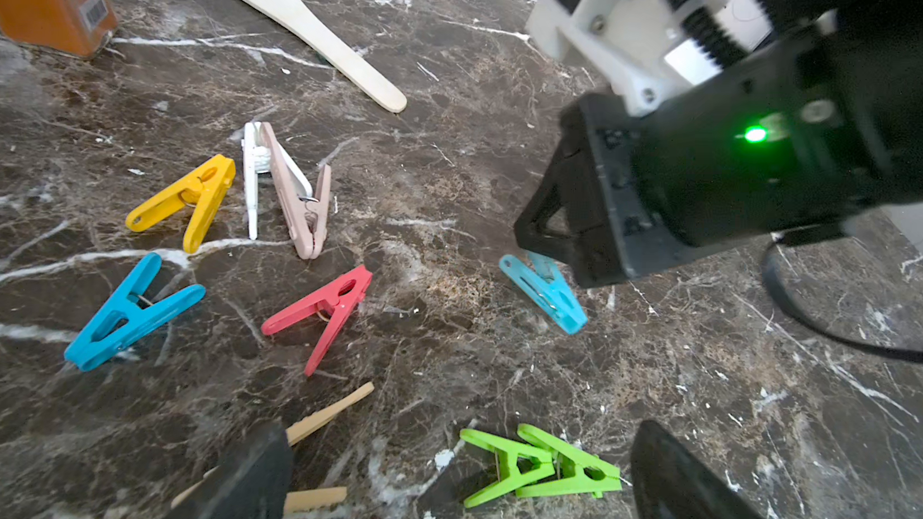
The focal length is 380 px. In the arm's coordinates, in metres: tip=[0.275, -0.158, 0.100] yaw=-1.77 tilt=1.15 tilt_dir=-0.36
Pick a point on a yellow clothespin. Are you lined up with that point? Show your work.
Yellow clothespin: pixel (203, 186)
Where the gripper would land if lowered vertically: (386, 484)
Gap right in the picture ≈ -0.113 m
Gap up in the picture ≈ 0.121 m
Picture right, in the arm's axes = (cos(yaw), sin(yaw)) = (cos(-1.77), sin(-1.77)) = (-0.198, -0.980)
Picture up, in the arm's axes = (-sin(yaw), cos(yaw)) = (0.980, -0.198)
Move = gap right · picture right + gap up · picture up = -0.113 · (-0.198, -0.980) + 0.121 · (0.980, -0.198) = (0.141, 0.087) m
New position = tip + move = (0.275, -0.158) + (0.141, 0.087) = (0.416, -0.071) m
Length of the move = √(0.141² + 0.087²) = 0.166 m
Lined up (within 0.02 m)? 0.166 ≥ 0.02, so no
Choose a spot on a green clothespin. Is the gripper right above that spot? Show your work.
Green clothespin: pixel (509, 450)
Where the gripper would land if lowered vertically: (386, 484)
Gap right in the picture ≈ 0.056 m
Gap up in the picture ≈ 0.014 m
Picture right, in the arm's axes = (cos(yaw), sin(yaw)) = (cos(-1.77), sin(-1.77)) = (-0.198, -0.980)
Picture up, in the arm's axes = (-sin(yaw), cos(yaw)) = (0.980, -0.198)
Move = gap right · picture right + gap up · picture up = 0.056 · (-0.198, -0.980) + 0.014 · (0.980, -0.198) = (0.003, -0.058) m
New position = tip + move = (0.275, -0.158) + (0.003, -0.058) = (0.278, -0.216) m
Length of the move = √(0.003² + (-0.058)²) = 0.058 m
Lined up (within 0.02 m)? 0.058 ≥ 0.02, so no
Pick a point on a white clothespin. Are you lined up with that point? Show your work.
White clothespin: pixel (256, 152)
Where the gripper would land if lowered vertically: (386, 484)
Gap right in the picture ≈ -0.095 m
Gap up in the picture ≈ 0.149 m
Picture right, in the arm's axes = (cos(yaw), sin(yaw)) = (cos(-1.77), sin(-1.77)) = (-0.198, -0.980)
Picture up, in the arm's axes = (-sin(yaw), cos(yaw)) = (0.980, -0.198)
Move = gap right · picture right + gap up · picture up = -0.095 · (-0.198, -0.980) + 0.149 · (0.980, -0.198) = (0.165, 0.064) m
New position = tip + move = (0.275, -0.158) + (0.165, 0.064) = (0.440, -0.094) m
Length of the move = √(0.165² + 0.064²) = 0.177 m
Lined up (within 0.02 m)? 0.177 ≥ 0.02, so no
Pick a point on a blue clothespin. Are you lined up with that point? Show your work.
Blue clothespin: pixel (99, 342)
Where the gripper would land if lowered vertically: (386, 484)
Gap right in the picture ≈ -0.123 m
Gap up in the picture ≈ 0.042 m
Picture right, in the arm's axes = (cos(yaw), sin(yaw)) = (cos(-1.77), sin(-1.77)) = (-0.198, -0.980)
Picture up, in the arm's axes = (-sin(yaw), cos(yaw)) = (0.980, -0.198)
Move = gap right · picture right + gap up · picture up = -0.123 · (-0.198, -0.980) + 0.042 · (0.980, -0.198) = (0.066, 0.112) m
New position = tip + move = (0.275, -0.158) + (0.066, 0.112) = (0.341, -0.046) m
Length of the move = √(0.066² + 0.112²) = 0.130 m
Lined up (within 0.02 m)? 0.130 ≥ 0.02, so no
